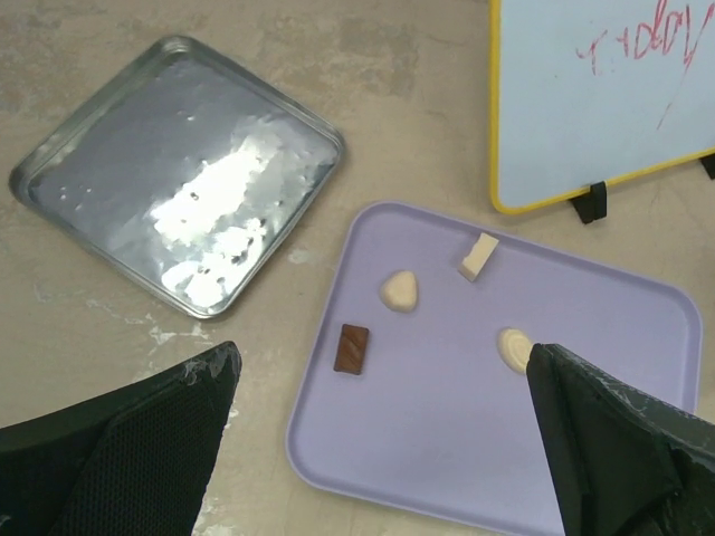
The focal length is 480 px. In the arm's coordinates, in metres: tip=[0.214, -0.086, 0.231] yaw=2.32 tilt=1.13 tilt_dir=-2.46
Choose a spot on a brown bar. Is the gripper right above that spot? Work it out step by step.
Brown bar: pixel (354, 335)
Spot straight below the gripper: (364, 392)
Error right in the picture ≈ -0.008 m
Error up in the picture ≈ 0.039 m
Picture right, in the arm's axes = (cos(yaw), sin(yaw)) = (cos(2.32), sin(2.32)) = (-0.681, 0.732)
Picture up, in the arm's axes = (-sin(yaw), cos(yaw)) = (-0.732, -0.681)
Move = error right × picture right + error up × picture up = -0.008 × (-0.681, 0.732) + 0.039 × (-0.732, -0.681) = (-0.023, -0.032) m
New position = tip + move = (0.214, -0.086) + (-0.023, -0.032) = (0.191, -0.118) m
Distance to move = √((-0.023)² + (-0.032)²) = 0.039 m
Lined up (within 0.02 m)? 0.039 ≥ 0.02, so no
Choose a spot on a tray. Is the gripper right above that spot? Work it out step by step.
Tray: pixel (180, 172)
Spot straight below the gripper: (364, 392)
Error right in the picture ≈ -0.151 m
Error up in the picture ≈ 0.166 m
Picture right, in the arm's axes = (cos(yaw), sin(yaw)) = (cos(2.32), sin(2.32)) = (-0.681, 0.732)
Picture up, in the arm's axes = (-sin(yaw), cos(yaw)) = (-0.732, -0.681)
Move = error right × picture right + error up × picture up = -0.151 × (-0.681, 0.732) + 0.166 × (-0.732, -0.681) = (-0.019, -0.224) m
New position = tip + move = (0.214, -0.086) + (-0.019, -0.224) = (0.195, -0.310) m
Distance to move = √((-0.019)² + (-0.224)²) = 0.225 m
Lined up (within 0.02 m)? 0.225 ≥ 0.02, so no
